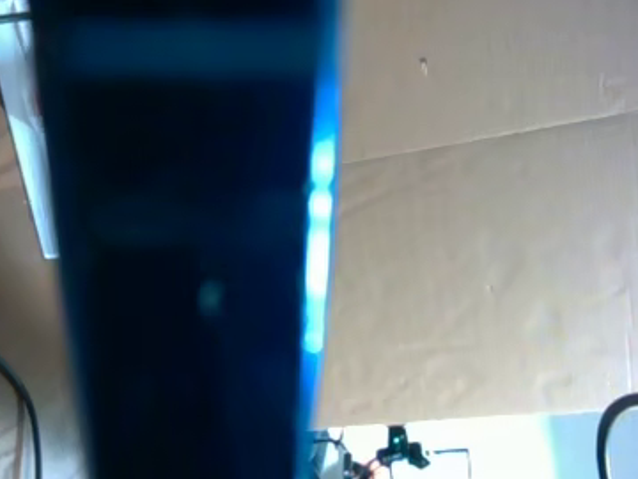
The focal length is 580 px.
Q: is pixel (x=374, y=70) closer than 200 cm to the camera
A: yes
Q: is pixel (x=560, y=297) closer than 200 cm to the camera
A: yes
Q: is pixel (x=612, y=282) closer than 210 cm to the camera
A: yes
Q: is pixel (x=373, y=238) closer than 38 cm to the camera
A: no
Q: is pixel (x=560, y=114) closer than 60 cm to the camera
A: no
Q: is pixel (x=335, y=403) closer than 60 cm to the camera
A: no
